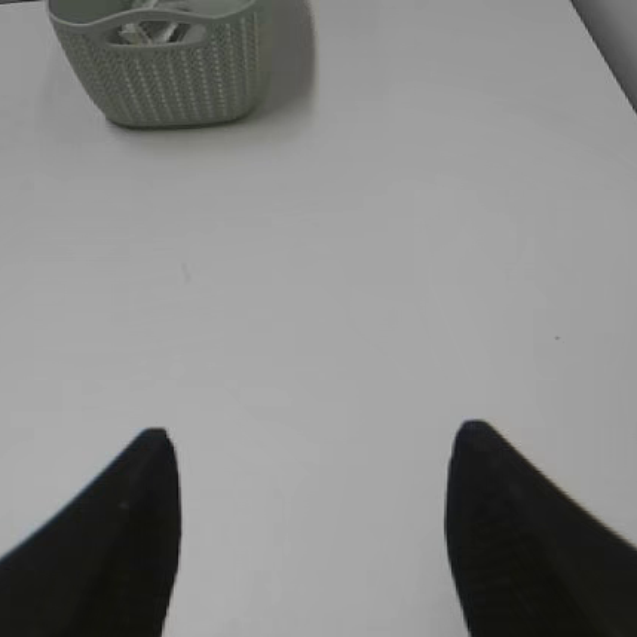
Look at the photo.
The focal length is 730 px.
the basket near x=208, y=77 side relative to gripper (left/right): left
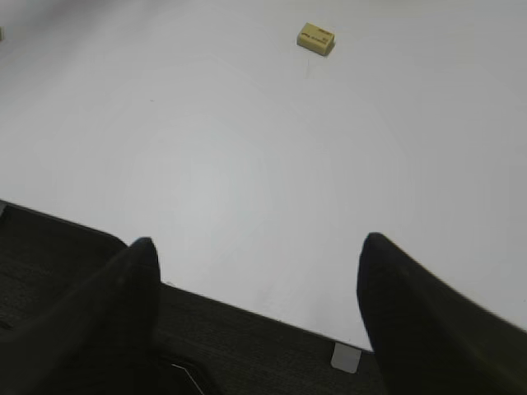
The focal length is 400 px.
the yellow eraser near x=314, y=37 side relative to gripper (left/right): right
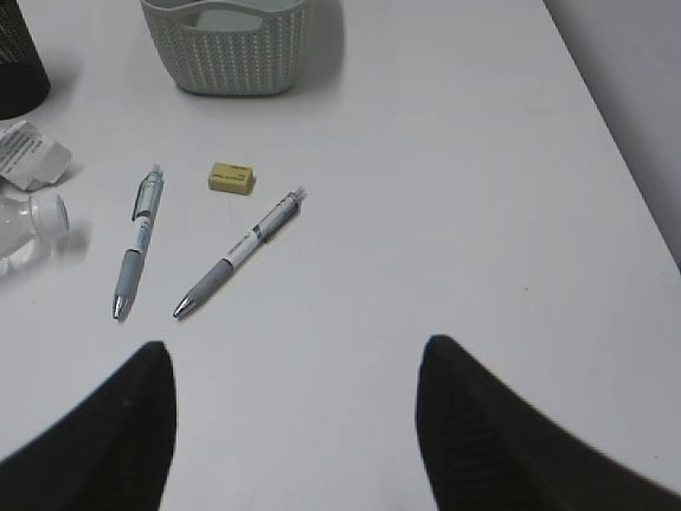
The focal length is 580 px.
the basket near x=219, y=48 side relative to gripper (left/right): left
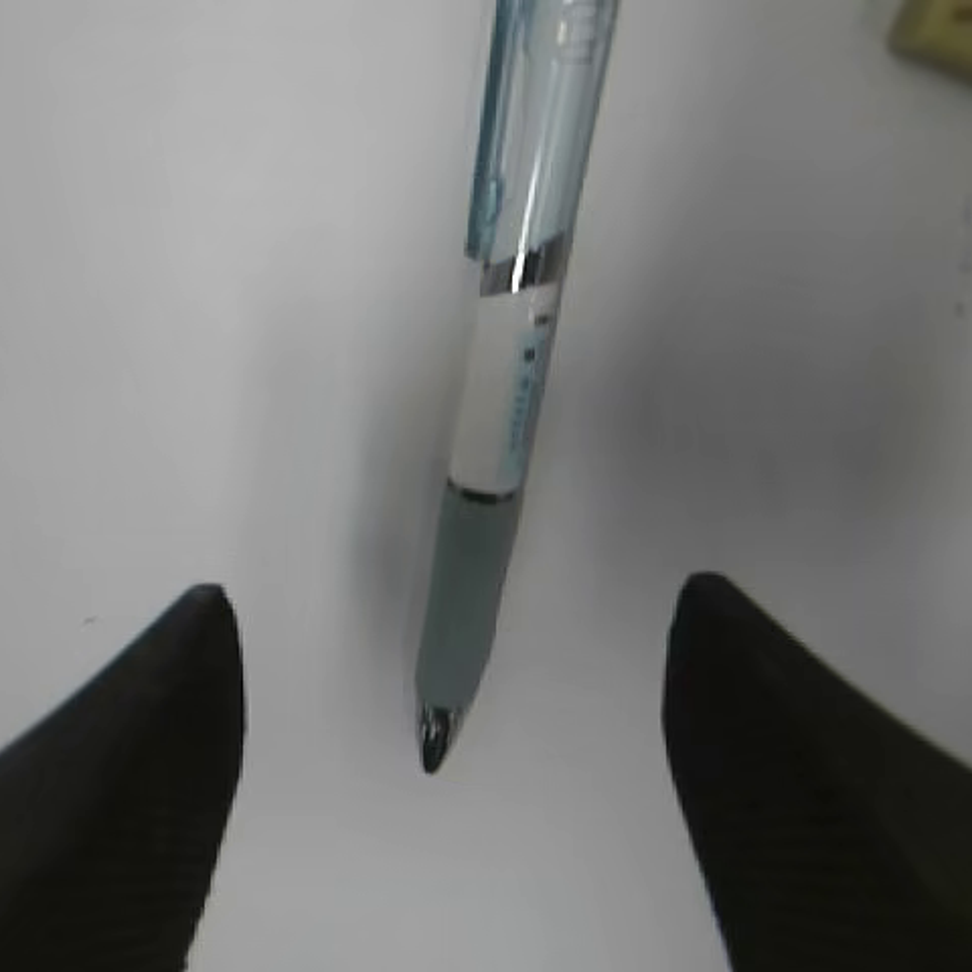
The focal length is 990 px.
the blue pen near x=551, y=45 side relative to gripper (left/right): right
